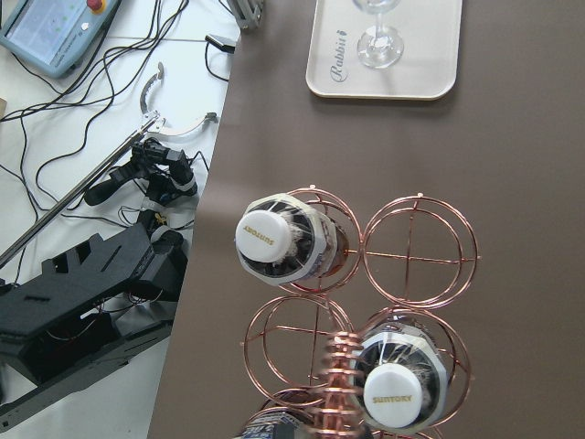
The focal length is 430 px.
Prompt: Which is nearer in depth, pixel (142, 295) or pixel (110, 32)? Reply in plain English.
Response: It's pixel (142, 295).

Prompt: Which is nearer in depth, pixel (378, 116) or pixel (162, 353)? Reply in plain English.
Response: It's pixel (378, 116).

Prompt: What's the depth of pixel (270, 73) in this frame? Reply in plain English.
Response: That's 68.7 centimetres.

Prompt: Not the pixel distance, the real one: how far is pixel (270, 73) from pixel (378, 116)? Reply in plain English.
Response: Around 19.2 centimetres.

